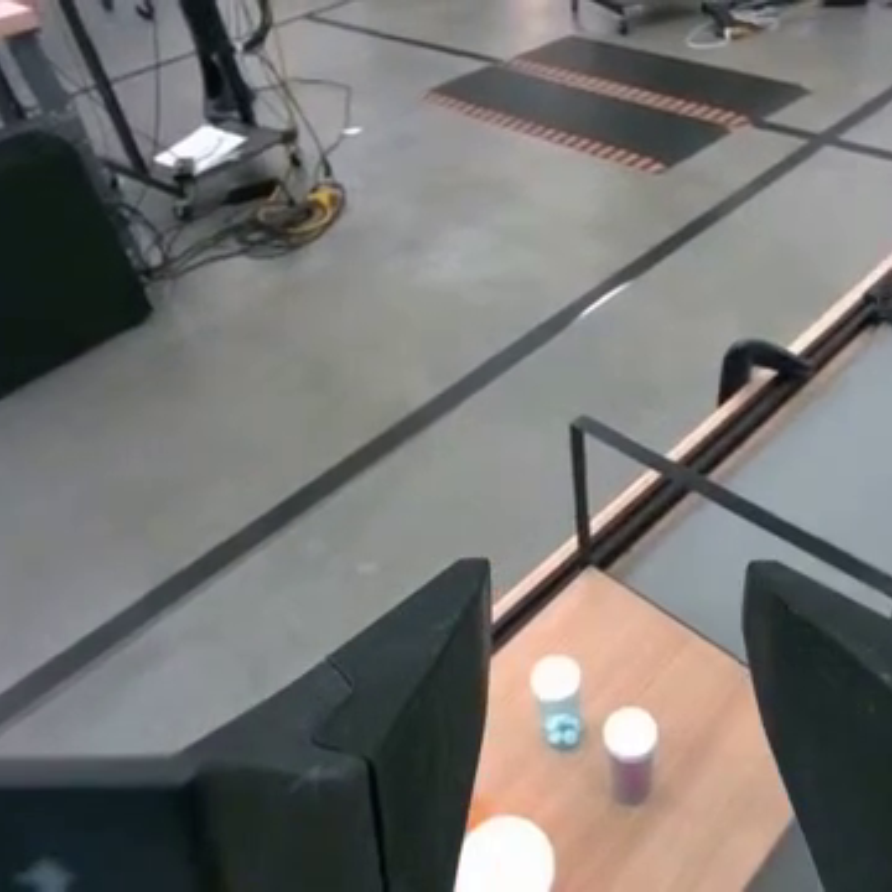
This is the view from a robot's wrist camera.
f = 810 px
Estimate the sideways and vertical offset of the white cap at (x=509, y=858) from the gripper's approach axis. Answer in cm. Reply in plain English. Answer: In the gripper frame, pointing the fingers straight at the white cap at (x=509, y=858) calls for a shift of 2.8 cm left and 24.2 cm down.
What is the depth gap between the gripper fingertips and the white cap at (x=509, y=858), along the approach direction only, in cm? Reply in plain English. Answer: Projected onto the approach axis, the distance from the fingertips to the white cap at (x=509, y=858) comes to 18.3 cm.
